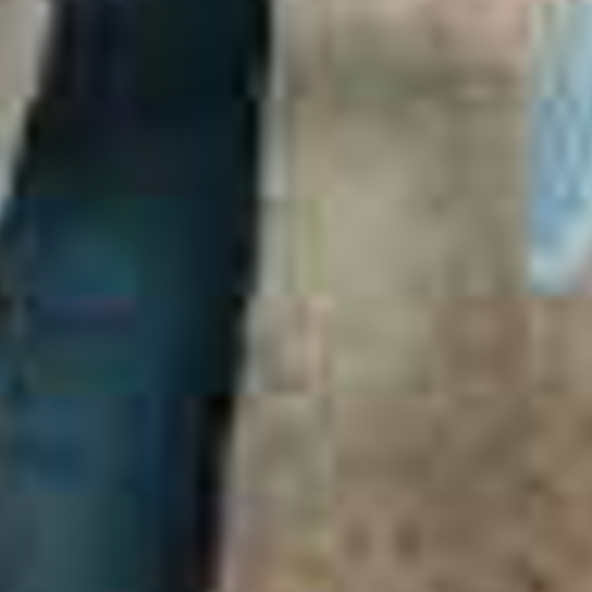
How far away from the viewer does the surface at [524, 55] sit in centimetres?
about 32.9cm
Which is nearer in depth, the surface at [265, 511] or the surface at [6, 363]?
the surface at [6, 363]
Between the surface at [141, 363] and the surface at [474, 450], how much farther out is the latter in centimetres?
about 14.9cm
